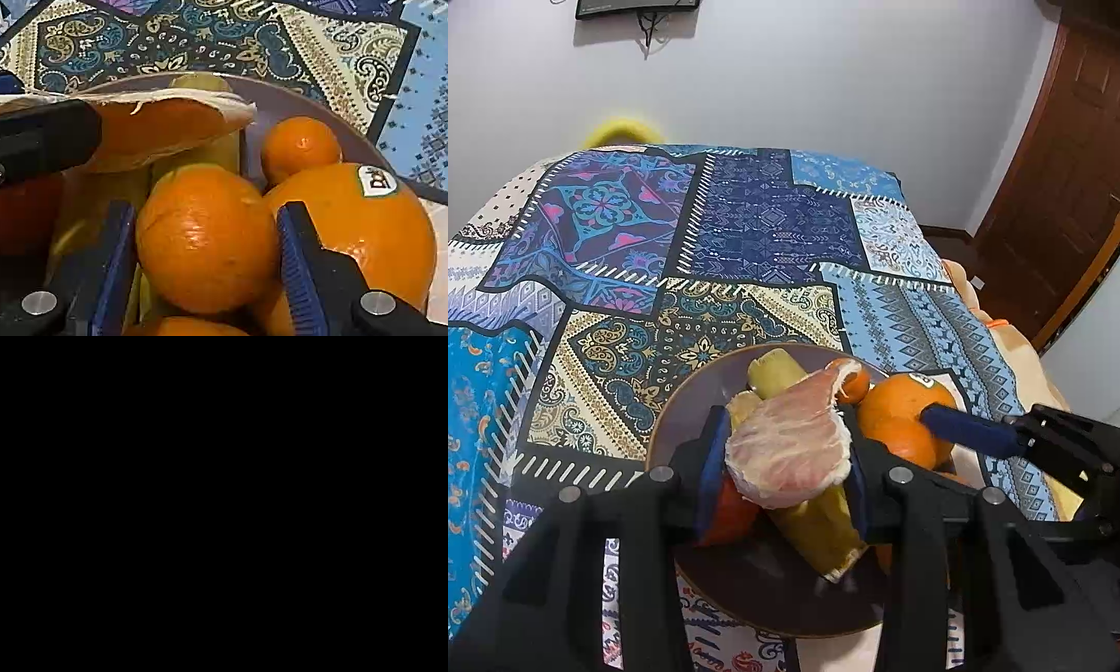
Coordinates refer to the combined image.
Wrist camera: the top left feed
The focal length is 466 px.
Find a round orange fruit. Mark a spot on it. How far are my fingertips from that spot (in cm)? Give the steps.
Where the fingertips would meet: pixel (206, 231), depth ≈ 12.9 cm
Round orange fruit: pixel (206, 241), depth ≈ 11.2 cm
Ahead = object depth - fingertip depth = 11.2 - 12.9 = -1.7 cm
Right of the fingertips ≈ 0.0 cm
Down from the fingertips ≈ -0.2 cm
Total distance = √(ahead² + right² + down²) = √((-1.7)² + 0.0² + (-0.2)²) = 1.7 cm
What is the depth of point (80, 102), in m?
0.122
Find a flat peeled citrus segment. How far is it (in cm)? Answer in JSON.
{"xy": [141, 118], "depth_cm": 13.7}
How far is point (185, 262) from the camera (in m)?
0.112
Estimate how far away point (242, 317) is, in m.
0.124
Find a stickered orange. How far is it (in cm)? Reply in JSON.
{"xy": [367, 215], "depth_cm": 12.7}
